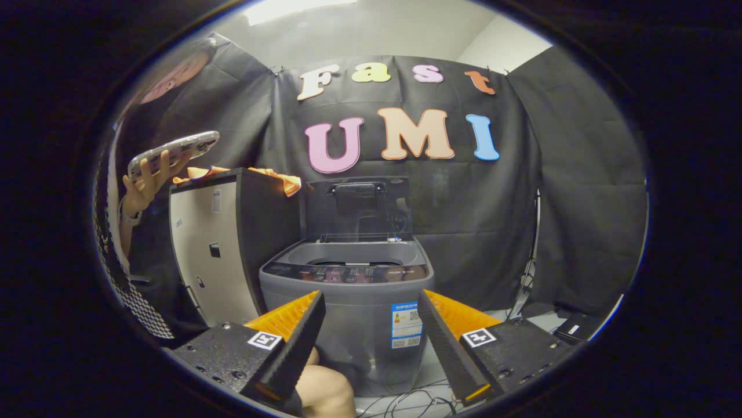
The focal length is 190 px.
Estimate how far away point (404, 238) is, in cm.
58.6
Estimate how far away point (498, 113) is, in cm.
74.9
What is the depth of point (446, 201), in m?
0.806
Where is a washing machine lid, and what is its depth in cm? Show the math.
Pixel: (356, 211)
Endpoints: (302, 210), (409, 208)
Apparent size = √((409 - 302)² + (210 - 208)²) = 107 px
Real size ≈ 35.4 cm
Distance = focal length · real size / apparent size = 190 · 35.4 / 107 = 62.9 cm
